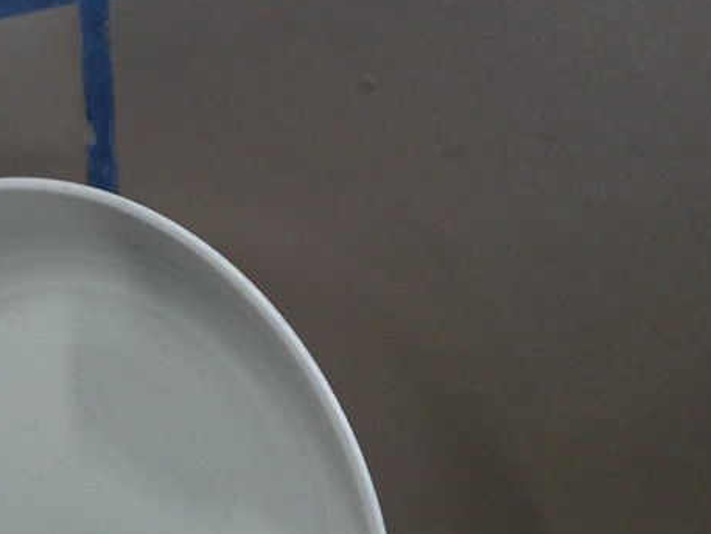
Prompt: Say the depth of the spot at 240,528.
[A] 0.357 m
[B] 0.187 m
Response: B

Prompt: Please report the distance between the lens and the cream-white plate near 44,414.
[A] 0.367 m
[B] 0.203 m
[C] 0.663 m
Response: B

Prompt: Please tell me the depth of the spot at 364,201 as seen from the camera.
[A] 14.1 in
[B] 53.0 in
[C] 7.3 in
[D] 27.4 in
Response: C

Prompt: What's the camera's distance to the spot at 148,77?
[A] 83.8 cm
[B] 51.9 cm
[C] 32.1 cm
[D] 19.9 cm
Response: D

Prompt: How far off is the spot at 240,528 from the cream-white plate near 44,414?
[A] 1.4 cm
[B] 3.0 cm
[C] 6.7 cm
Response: C

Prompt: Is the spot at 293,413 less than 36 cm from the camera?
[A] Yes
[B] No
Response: A

